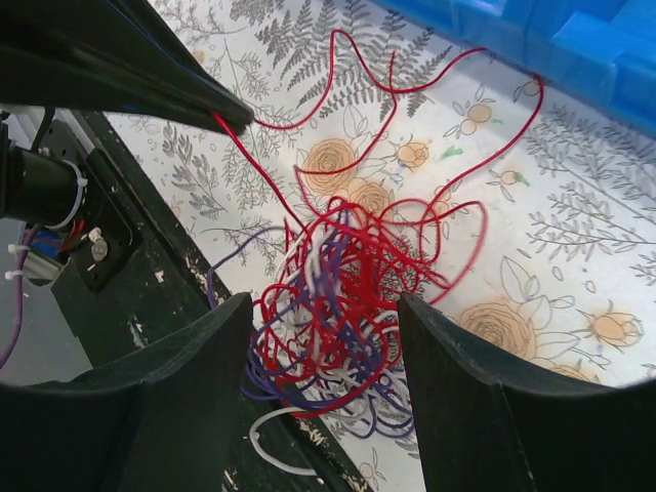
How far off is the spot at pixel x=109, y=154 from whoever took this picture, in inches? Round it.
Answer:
15
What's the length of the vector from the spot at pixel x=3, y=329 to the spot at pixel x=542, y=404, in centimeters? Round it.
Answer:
51
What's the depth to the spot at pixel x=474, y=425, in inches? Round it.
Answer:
3
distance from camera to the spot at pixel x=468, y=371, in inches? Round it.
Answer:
3
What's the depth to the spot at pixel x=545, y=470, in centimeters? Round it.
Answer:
5
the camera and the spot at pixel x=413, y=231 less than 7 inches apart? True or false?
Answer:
False.
